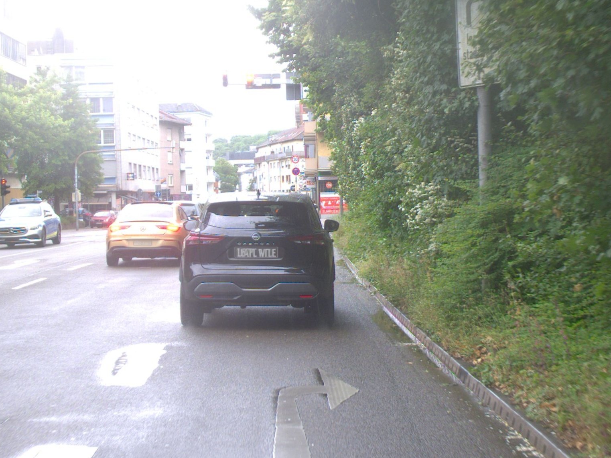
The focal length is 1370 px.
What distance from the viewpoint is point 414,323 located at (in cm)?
1622

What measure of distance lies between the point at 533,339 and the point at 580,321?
3.10 feet

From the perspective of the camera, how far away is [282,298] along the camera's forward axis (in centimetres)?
1525

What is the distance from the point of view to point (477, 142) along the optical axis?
15.2 metres

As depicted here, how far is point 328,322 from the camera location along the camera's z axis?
15088 millimetres

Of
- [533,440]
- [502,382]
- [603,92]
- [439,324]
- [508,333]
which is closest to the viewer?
[603,92]

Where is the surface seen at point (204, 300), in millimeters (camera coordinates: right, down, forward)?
(-1105, 781, 15103)

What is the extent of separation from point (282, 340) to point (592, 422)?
759cm

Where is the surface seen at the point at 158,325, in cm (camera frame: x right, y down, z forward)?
(-175, 115, 1638)

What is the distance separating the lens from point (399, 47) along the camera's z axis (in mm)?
16928

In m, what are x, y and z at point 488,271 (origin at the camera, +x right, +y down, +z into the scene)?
(1.62, 0.37, 12.16)

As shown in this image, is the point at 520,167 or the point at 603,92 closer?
the point at 603,92

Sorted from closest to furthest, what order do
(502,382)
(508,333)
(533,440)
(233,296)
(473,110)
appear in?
1. (533,440)
2. (502,382)
3. (508,333)
4. (473,110)
5. (233,296)

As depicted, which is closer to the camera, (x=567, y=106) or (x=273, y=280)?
(x=567, y=106)

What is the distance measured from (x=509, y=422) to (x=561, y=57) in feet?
10.1

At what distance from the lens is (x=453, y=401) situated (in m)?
10.5

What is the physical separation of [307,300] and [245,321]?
2.44 feet

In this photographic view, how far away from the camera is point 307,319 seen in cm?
1524

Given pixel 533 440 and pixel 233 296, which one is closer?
pixel 533 440

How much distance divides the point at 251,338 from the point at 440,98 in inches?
139

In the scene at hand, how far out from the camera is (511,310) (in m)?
12.3

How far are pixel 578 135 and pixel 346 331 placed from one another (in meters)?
6.61

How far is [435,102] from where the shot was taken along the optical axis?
13.7 meters
